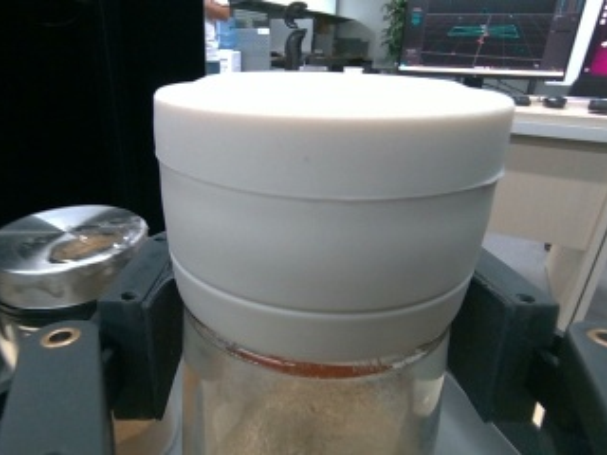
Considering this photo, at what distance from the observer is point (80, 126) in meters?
1.39

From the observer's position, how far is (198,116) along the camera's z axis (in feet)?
0.18

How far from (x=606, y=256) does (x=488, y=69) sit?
79.7 centimetres

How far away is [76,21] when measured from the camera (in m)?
1.23

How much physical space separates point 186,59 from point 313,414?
130.6 cm

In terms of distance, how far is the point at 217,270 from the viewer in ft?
0.22

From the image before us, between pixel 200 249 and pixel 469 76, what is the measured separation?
1.86 m

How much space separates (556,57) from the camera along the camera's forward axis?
1.57 m

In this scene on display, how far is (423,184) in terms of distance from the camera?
0.06m

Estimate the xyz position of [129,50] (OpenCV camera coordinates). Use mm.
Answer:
(-543, -556, 1243)

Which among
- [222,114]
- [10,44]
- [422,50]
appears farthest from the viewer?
[422,50]

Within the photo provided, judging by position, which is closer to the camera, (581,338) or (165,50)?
(581,338)

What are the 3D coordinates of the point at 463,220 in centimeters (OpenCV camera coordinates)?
(2.4, -0.1, 6.5)

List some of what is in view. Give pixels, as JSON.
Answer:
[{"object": "glass", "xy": [313, 406]}]

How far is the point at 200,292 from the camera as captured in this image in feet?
0.23

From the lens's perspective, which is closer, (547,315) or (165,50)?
(547,315)

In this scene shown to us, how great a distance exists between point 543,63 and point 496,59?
0.16 meters

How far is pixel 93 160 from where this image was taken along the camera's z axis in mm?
1441
